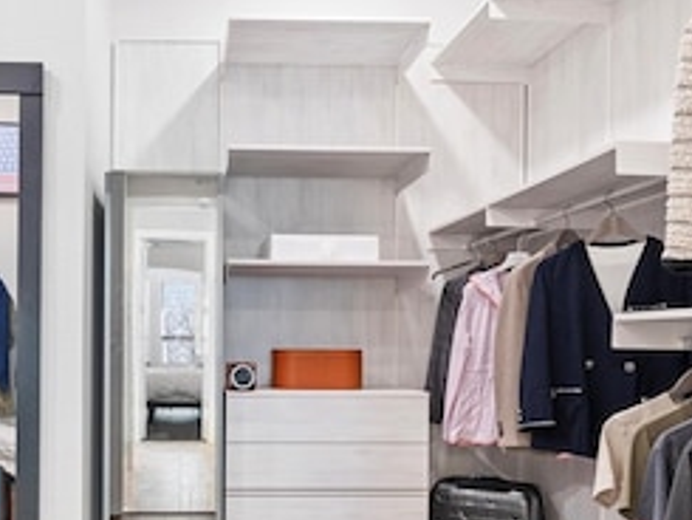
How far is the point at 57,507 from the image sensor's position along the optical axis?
3.02m

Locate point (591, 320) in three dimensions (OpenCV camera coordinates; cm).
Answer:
(76, 20, 325)

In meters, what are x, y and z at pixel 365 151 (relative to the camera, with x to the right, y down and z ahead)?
(0.06, -0.40, 3.83)

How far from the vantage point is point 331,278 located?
424 centimetres

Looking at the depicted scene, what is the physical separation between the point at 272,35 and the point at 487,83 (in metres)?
1.01

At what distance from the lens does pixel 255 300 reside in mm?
4190

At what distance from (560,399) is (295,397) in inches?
39.4

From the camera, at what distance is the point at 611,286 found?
3.37 metres

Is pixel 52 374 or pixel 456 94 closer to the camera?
pixel 52 374

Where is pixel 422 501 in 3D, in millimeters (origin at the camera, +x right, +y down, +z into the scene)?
(285, 939, 3816)

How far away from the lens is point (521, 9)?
140 inches

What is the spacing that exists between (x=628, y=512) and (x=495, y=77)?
228 centimetres

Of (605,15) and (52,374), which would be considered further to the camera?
(605,15)

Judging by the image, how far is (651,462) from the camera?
7.64 feet

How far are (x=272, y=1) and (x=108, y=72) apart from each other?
817 millimetres

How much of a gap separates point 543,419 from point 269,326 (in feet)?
4.50

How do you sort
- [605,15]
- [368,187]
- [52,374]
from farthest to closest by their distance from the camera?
[368,187] > [605,15] > [52,374]

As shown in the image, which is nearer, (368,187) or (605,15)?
(605,15)

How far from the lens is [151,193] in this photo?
11.3 ft

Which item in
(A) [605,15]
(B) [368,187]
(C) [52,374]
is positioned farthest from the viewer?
(B) [368,187]

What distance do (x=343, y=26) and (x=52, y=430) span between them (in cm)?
189

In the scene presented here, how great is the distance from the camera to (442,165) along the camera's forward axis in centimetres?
437

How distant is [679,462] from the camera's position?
2169 mm
